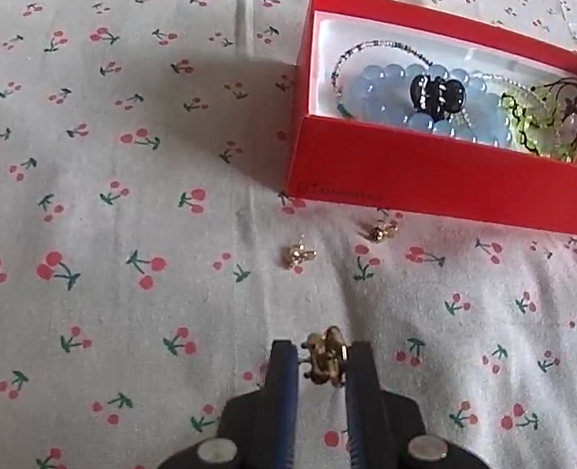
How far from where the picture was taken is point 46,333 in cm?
16.5

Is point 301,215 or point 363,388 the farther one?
point 301,215

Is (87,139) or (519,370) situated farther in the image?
(87,139)

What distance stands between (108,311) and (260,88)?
0.143 metres

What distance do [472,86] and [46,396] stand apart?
0.769 feet

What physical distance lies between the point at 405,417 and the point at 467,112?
0.587 ft

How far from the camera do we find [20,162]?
20.1cm

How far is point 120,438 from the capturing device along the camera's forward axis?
5.98 inches

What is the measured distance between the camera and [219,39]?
26.8 cm

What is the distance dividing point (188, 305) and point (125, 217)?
0.158ft

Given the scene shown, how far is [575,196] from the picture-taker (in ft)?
0.687

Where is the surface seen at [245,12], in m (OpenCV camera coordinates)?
(-0.028, -0.138, 0.280)

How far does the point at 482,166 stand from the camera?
197 mm

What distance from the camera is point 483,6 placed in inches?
13.50

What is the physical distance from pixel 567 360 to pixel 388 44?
0.176m

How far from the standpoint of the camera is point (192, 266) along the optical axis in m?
0.191

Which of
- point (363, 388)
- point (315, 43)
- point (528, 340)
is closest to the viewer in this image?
point (363, 388)

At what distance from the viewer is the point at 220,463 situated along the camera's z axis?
70mm

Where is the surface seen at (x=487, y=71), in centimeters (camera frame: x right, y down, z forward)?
(10.8, -9.0, 24.0)

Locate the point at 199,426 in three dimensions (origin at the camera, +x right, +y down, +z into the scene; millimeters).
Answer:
(-32, 67, 160)

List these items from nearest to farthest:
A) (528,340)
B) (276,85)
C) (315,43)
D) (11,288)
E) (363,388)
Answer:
(363,388)
(11,288)
(528,340)
(315,43)
(276,85)

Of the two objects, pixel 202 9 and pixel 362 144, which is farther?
pixel 202 9

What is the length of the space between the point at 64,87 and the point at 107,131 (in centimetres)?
4.8
